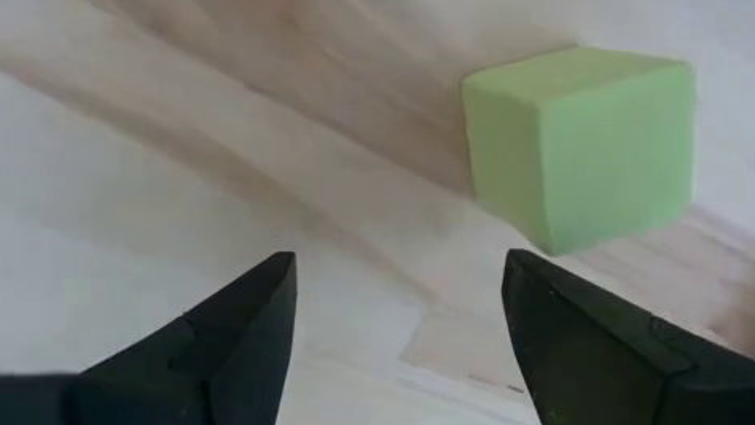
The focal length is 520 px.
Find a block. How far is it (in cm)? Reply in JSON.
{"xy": [580, 112], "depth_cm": 7.9}
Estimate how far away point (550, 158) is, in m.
0.08
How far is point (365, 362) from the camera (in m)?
0.13
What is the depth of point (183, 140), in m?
0.10
